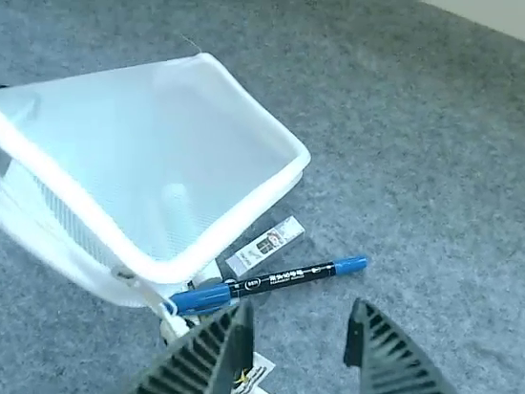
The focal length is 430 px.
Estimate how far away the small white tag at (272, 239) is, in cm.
31.1
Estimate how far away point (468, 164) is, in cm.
36.5
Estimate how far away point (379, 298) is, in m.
0.31
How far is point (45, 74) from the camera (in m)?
0.38
